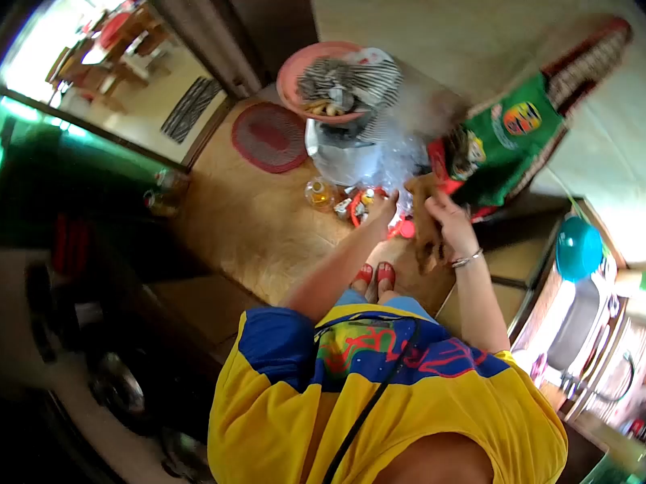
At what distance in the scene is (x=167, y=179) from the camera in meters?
1.387

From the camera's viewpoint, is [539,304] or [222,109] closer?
[539,304]

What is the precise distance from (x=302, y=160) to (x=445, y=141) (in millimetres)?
972

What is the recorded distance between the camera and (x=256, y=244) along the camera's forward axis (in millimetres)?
1482

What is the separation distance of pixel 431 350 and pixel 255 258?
52.25 inches

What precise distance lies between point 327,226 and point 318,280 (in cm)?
113.4

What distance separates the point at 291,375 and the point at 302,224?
1.324m

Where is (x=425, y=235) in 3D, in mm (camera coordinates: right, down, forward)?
(178, -11, 406)

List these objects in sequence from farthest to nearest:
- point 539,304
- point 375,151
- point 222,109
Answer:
point 222,109 → point 375,151 → point 539,304

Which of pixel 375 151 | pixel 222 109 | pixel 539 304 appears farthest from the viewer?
pixel 222 109

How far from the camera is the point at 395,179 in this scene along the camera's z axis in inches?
40.45

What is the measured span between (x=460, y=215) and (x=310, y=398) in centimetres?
35.5

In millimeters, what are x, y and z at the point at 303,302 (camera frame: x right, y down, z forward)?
(-33, 99, 397)

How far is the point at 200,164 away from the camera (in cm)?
153.4

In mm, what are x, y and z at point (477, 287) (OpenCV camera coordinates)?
(255, 76, 347)

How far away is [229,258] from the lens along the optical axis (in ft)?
4.932

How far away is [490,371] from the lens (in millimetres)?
230

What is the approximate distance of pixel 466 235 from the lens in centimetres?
35.4

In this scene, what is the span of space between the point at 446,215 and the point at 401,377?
0.862 ft

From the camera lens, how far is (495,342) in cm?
33.0

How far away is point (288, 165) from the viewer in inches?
58.71
